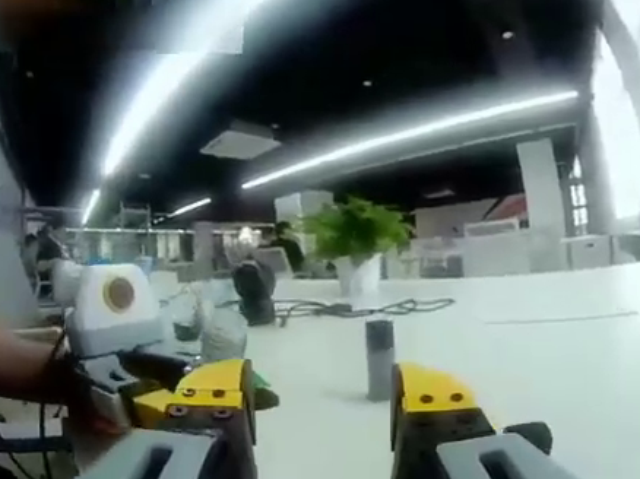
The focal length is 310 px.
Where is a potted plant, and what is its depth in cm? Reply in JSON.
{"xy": [354, 230], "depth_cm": 92.5}
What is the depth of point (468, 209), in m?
5.097
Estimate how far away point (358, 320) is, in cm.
63.3
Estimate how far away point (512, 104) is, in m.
3.266
